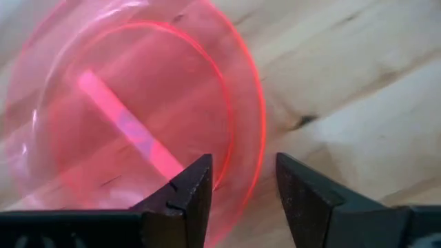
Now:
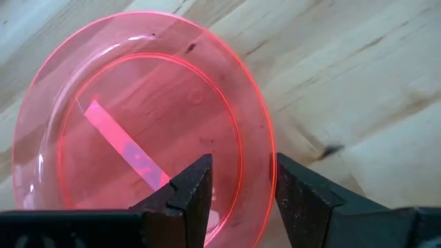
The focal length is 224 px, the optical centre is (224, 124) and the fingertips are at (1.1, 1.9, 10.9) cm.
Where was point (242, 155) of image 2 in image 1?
[231, 124]
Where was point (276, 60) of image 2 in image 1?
[261, 32]
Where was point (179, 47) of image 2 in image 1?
[172, 14]
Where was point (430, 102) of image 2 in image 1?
[397, 77]
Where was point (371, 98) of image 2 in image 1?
[345, 72]
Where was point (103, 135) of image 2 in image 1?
[96, 102]
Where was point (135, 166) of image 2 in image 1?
[128, 133]
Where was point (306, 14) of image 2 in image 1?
out of view
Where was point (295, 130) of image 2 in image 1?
[276, 100]
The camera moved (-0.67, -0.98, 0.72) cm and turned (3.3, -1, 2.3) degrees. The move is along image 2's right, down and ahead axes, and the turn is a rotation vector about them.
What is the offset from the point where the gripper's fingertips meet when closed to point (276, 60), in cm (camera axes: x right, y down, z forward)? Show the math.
Same point in image 1: (261, 32)
Lens distortion: small
Without the rotation = (261, 32) rotated by (-3.3, 1, -2.3) degrees = (261, 45)
Disparity in x = 261 - 276 = -15 px
Pixels from centre = 261 - 224 = 37 px
Depth = (focal length · move right - pixels from centre · move ahead) / disparity = (224 · (-0.67) - 37 · 0.72) / (-15) = (-150.08 - 26.64) / (-15) = -176.72 / (-15) = 11.8 cm
Right of the camera = (x - centre x) · depth / focal length = (276 - 224) · 11.8 / 224 = 2.7 cm
Down from the camera = (y - centre y) · depth / focal length = (60 - 124) · 11.8 / 224 = -3.4 cm
Offset = (right, down, depth) - fingertips = (2.7, -3.4, 11.8) - (1.1, 1.9, 10.9) = (1.6, -5.3, 0.9) cm
Between the fingers? no
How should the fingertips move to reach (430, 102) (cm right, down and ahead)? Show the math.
Same point in image 1: (397, 77)
Lens distortion: small
Without the rotation = (397, 77) rotated by (-3.3, 1, -2.3) degrees = (400, 83)
Disparity in x = 400 - 430 = -30 px
Pixels from centre = 400 - 224 = 176 px
Depth = (focal length · move right - pixels from centre · move ahead) / disparity = (224 · (-0.67) - 176 · 0.72) / (-30) = (-150.08 - 126.72) / (-30) = -276.8 / (-30) = 9.2 cm
Right of the camera = (x - centre x) · depth / focal length = (430 - 224) · 9.2 / 224 = 8.5 cm
Down from the camera = (y - centre y) · depth / focal length = (102 - 124) · 9.2 / 224 = -0.9 cm
Offset = (right, down, depth) - fingertips = (8.5, -0.9, 9.2) - (1.1, 1.9, 10.9) = (7.4, -2.8, -1.7) cm
Between the fingers? no
